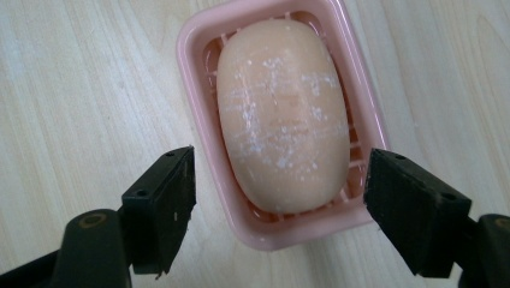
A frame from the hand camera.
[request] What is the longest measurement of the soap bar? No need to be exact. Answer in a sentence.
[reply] I'd put the soap bar at 0.09 meters.
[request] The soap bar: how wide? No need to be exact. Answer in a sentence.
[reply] I'd say 0.06 meters.
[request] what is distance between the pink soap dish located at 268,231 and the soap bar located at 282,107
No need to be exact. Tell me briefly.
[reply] Just about 0.06 meters.
